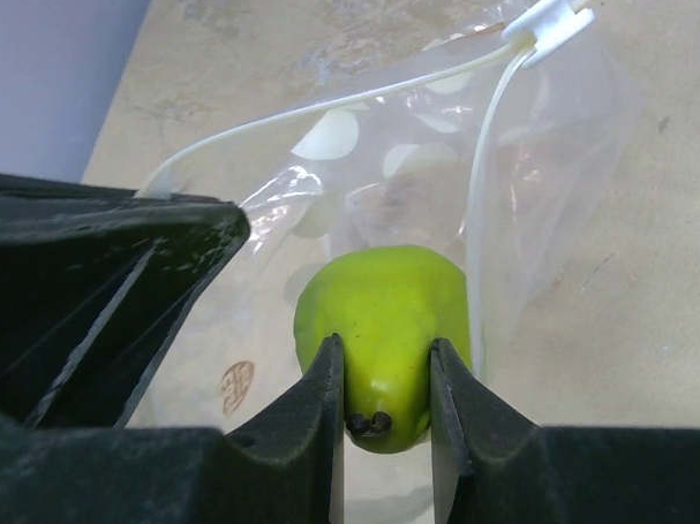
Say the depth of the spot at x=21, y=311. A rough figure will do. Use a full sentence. The camera depth at the spot at x=21, y=311 is 0.11 m.
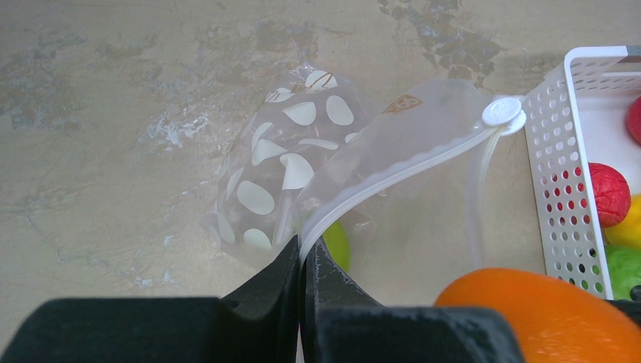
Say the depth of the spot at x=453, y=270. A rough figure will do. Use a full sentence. The camera depth at the spot at x=453, y=270 is 0.35 m.
